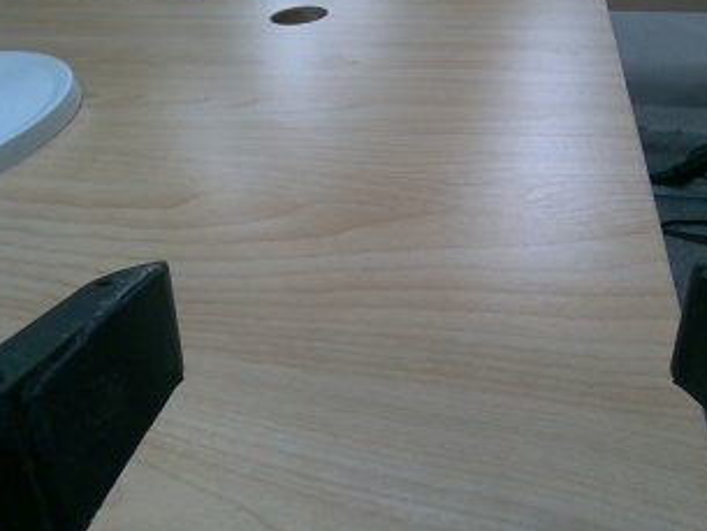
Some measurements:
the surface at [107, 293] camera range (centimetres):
8
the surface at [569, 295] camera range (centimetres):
17
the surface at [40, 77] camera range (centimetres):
34
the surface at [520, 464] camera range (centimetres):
13
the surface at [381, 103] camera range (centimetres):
29
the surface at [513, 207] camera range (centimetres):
20
